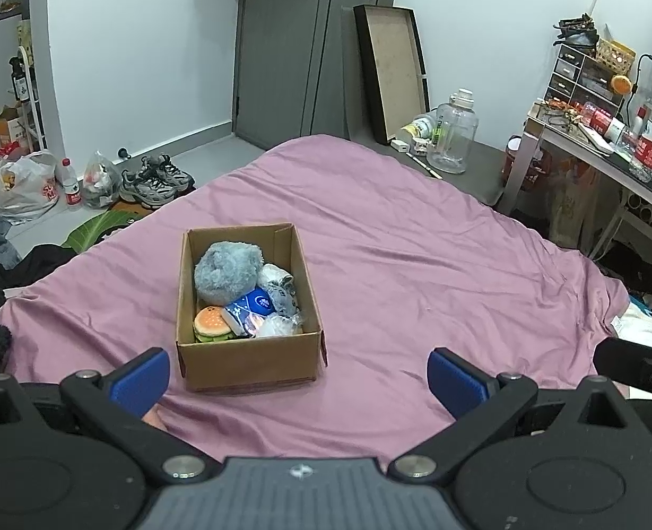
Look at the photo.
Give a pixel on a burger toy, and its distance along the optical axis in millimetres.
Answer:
<211, 325>, 465 millimeters
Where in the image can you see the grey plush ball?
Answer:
<227, 272>
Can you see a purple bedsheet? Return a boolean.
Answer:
True
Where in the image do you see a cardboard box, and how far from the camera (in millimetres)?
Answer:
<251, 312>, 482 millimeters
